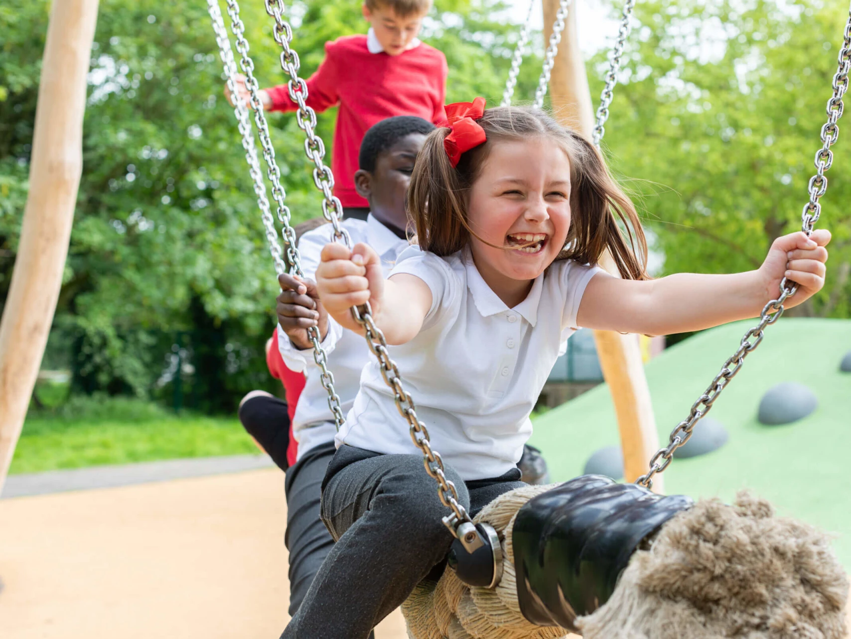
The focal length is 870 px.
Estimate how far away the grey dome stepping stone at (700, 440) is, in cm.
608.6
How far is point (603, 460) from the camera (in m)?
5.809
